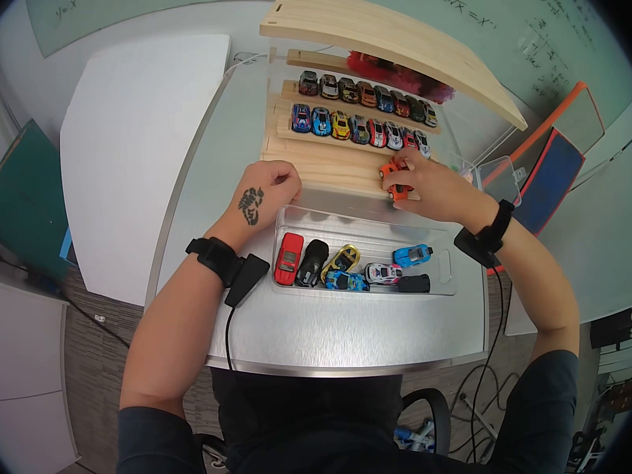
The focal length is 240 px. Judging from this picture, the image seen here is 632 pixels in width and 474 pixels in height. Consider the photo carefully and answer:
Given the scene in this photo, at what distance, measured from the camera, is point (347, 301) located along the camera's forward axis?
33.2 cm

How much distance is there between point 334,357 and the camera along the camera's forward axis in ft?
0.995

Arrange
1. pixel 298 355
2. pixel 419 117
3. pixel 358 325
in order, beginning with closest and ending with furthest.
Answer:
pixel 298 355, pixel 358 325, pixel 419 117

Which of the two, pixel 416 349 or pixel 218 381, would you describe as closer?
pixel 416 349

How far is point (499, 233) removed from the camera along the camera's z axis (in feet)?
0.792

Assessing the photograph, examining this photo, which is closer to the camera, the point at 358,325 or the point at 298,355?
the point at 298,355

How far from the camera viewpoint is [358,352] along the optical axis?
313 millimetres

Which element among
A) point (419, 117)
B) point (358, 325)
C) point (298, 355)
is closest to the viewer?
point (298, 355)

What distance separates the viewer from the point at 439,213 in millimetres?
299

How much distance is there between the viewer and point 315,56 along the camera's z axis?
1.052ft

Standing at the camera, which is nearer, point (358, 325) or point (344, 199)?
point (358, 325)

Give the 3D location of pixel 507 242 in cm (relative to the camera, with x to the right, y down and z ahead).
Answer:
(24.3, 0.6, 23.6)

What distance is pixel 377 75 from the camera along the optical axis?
0.321m

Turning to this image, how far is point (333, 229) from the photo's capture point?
0.363 meters

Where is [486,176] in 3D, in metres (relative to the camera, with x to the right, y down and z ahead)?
(0.723, -0.252, 0.811)

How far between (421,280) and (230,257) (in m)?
0.275

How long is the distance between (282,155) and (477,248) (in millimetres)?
331

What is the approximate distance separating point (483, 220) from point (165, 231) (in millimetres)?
435

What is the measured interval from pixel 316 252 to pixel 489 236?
0.779 feet

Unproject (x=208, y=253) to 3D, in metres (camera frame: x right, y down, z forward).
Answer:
(-0.120, 0.019, 0.251)

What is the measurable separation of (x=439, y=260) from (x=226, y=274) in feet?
1.037

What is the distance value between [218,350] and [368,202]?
0.323 meters

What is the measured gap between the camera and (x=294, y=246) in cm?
32.0
